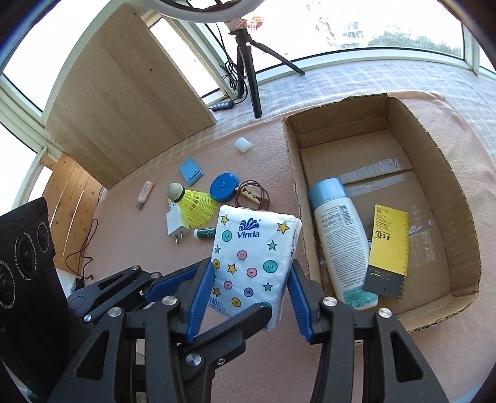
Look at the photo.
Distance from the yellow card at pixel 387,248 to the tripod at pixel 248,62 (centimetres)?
37.7 centimetres
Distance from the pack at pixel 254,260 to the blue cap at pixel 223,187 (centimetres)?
20.0 centimetres
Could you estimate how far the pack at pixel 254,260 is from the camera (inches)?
4.4 inches
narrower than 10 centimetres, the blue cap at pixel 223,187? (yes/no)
Yes
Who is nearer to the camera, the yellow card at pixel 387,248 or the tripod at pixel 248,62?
The yellow card
